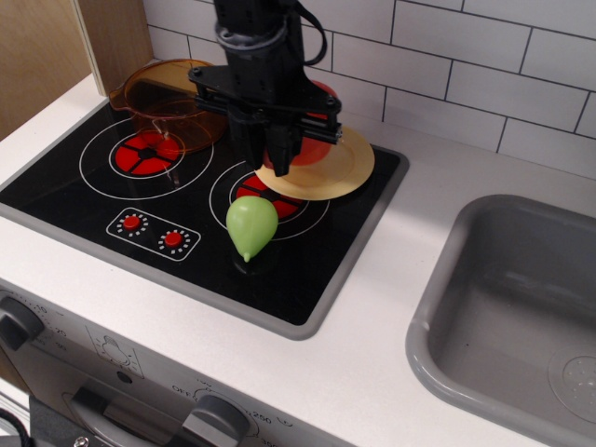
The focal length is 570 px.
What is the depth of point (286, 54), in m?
0.328
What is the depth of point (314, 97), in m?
0.338
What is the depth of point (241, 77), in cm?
32.7
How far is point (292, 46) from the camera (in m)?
0.334
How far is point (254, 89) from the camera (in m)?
0.331
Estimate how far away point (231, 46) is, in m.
0.300
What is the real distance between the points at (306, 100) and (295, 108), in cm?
0.9
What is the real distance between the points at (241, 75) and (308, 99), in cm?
4.2
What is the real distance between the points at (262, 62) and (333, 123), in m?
0.059
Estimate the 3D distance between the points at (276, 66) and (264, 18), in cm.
3.5
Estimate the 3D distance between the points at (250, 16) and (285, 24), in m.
0.026
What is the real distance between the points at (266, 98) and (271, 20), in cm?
5.0
